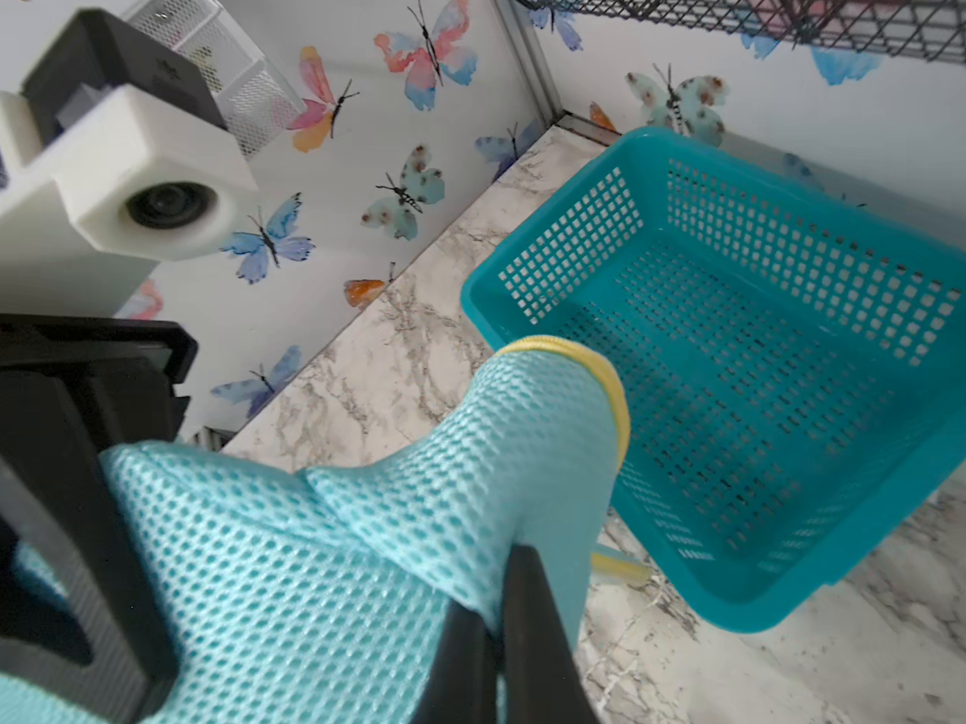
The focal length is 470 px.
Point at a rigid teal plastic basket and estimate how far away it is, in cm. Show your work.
Location: (791, 406)
Edge pixels: (598, 158), (921, 504)
Apparent span = √((921 − 598)² + (504 − 158)²) = 473 px
Real span ≈ 35.6 cm
Depth = focal length × real span / apparent span = 470 × 35.6 / 473 = 35.4 cm
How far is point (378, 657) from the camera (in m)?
0.085
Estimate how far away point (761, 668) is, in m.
0.312
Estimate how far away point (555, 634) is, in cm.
7.1
